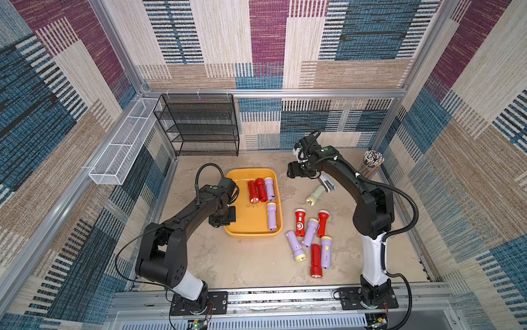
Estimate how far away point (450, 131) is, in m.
0.738
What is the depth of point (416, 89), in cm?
90.3
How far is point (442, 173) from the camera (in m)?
0.779
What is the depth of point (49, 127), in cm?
54.9
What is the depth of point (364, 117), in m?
1.104
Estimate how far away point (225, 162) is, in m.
1.182
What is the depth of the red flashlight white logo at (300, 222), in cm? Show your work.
Opposite edges: (300, 208), (300, 236)
Physical size: about 12.1 cm
Size in the image = 236 - 208 = 28 px
Focal length: about 210 px
Distance = focal length * physical size / size in the image = 210 * 12.1 / 28 = 90.8 cm
